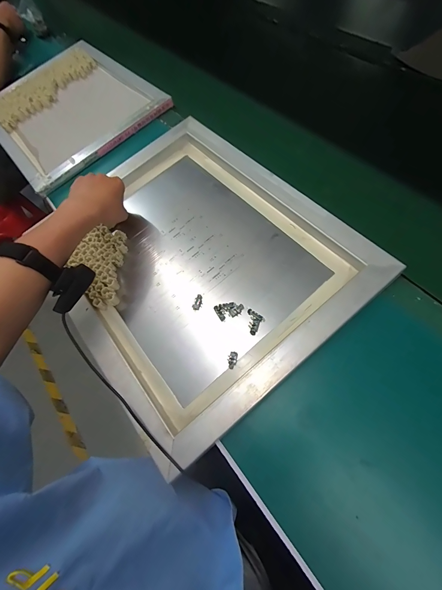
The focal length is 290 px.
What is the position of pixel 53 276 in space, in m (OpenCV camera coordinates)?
(-0.216, -0.024, 0.371)

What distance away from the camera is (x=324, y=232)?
452mm

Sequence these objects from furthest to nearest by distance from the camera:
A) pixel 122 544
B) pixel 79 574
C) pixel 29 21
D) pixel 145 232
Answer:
pixel 29 21 → pixel 145 232 → pixel 122 544 → pixel 79 574

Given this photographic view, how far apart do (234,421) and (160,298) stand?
22.3cm

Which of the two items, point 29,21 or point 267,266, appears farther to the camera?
point 29,21

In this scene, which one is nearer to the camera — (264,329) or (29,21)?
(264,329)

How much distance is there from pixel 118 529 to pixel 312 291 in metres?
0.359

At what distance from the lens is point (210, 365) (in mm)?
415

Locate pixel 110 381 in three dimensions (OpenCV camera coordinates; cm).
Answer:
(-15.0, 11.7, 39.2)

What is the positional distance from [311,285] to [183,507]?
336mm

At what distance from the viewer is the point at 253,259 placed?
471mm

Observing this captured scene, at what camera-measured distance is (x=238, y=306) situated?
0.437 metres

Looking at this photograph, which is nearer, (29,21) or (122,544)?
(122,544)

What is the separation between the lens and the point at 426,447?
1.288ft

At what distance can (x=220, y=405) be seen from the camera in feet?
1.199

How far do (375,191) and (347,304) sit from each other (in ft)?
1.617

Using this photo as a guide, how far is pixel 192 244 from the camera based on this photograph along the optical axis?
1.659 feet

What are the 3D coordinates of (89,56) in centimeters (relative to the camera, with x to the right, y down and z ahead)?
(-36.9, -66.9, 80.9)

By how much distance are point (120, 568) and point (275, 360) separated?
24.8cm

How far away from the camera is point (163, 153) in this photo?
597 millimetres

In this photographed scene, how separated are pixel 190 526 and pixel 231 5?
196.2 centimetres

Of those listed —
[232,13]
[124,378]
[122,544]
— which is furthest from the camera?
[232,13]

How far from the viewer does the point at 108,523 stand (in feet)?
0.850
